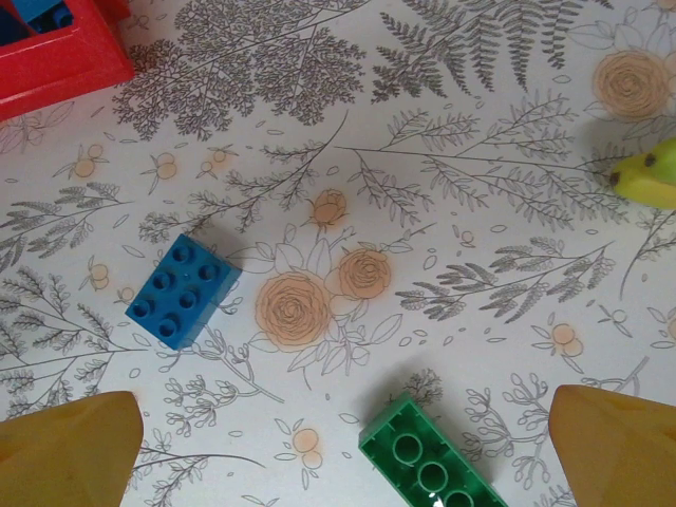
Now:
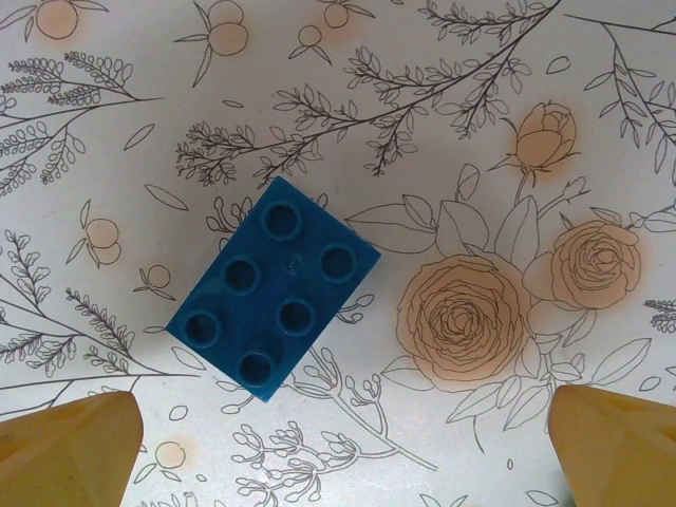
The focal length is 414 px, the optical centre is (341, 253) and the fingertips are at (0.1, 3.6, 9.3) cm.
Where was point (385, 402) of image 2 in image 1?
[251, 361]
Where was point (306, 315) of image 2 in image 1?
[192, 299]
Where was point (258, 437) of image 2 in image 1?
[179, 386]
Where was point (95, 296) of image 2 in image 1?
[93, 307]
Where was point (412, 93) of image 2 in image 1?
[258, 190]
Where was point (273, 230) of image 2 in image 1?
[176, 259]
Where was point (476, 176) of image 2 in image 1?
[294, 230]
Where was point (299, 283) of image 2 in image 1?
[189, 284]
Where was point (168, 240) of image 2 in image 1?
[133, 273]
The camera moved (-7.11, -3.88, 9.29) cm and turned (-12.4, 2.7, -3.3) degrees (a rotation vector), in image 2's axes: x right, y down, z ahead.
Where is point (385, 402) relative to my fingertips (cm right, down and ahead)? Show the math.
In image 1: (251, 361)
Lens distortion: small
Without the rotation = (251, 361) rotated by (12.4, -2.7, 3.3) degrees = (230, 264)
Parallax in x = 230 - 385 = -155 px
Pixels from centre = 230 - 341 = -111 px
Depth = (focal length * move right - pixels from centre * move ahead) / parallax = (414 * (-7.11) - (-111) * 9.29) / (-155) = (-2943.54 - (-1031.19)) / (-155) = -1912.35 / (-155) = 12.3 cm
Right of the camera = (x - centre x) * depth / focal length = (385 - 341) * 12.3 / 414 = 1.3 cm
Down from the camera = (y - centre y) * depth / focal length = (402 - 253) * 12.3 / 414 = 4.4 cm
From the fingertips = (right, down, depth) - fingertips = (1.3, 4.4, 12.3) - (0.1, 3.6, 9.3) = (1.2, 0.8, 3.0) cm
Would closing now pinch that exact spot? no
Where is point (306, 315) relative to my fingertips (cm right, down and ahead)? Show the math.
In image 1: (192, 299)
Lens distortion: small
Without the rotation = (192, 299) rotated by (12.4, -2.7, 3.3) degrees = (169, 200)
Parallax in x = 169 - 306 = -137 px
Pixels from centre = 169 - 341 = -172 px
Depth = (focal length * move right - pixels from centre * move ahead) / parallax = (414 * (-7.11) - (-172) * 9.29) / (-137) = (-2943.54 - (-1597.88)) / (-137) = -1345.66 / (-137) = 9.8 cm
Right of the camera = (x - centre x) * depth / focal length = (306 - 341) * 9.8 / 414 = -0.8 cm
Down from the camera = (y - centre y) * depth / focal length = (315 - 253) * 9.8 / 414 = 1.5 cm
From the fingertips = (right, down, depth) - fingertips = (-0.8, 1.5, 9.8) - (0.1, 3.6, 9.3) = (-0.9, -2.1, 0.5) cm
Would closing now pinch that exact spot? maybe
